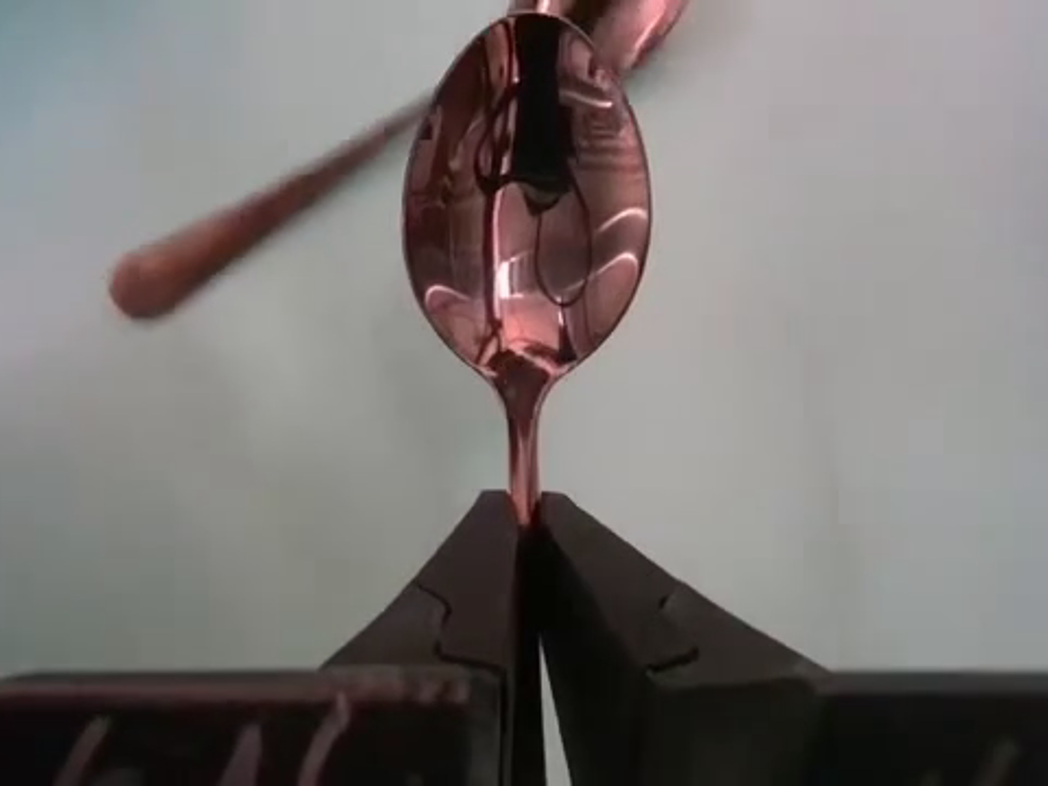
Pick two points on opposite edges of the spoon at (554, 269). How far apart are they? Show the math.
Actual size ≈ 3.4 cm
Endpoints: (409, 269), (642, 269)
Size in pixels = 642 - 409 = 233 px
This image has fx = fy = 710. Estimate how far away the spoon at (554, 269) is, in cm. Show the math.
Depth = focal length * actual size / size in pixels = 710 * 3.4 / 233 = 10.4 cm
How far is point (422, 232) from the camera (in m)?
0.10
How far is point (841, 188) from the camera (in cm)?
18.0
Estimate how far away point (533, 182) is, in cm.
10.1
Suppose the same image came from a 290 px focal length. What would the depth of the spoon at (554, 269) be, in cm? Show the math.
Depth = focal length * actual size / size in pixels = 290 * 3.4 / 233 = 4.2 cm
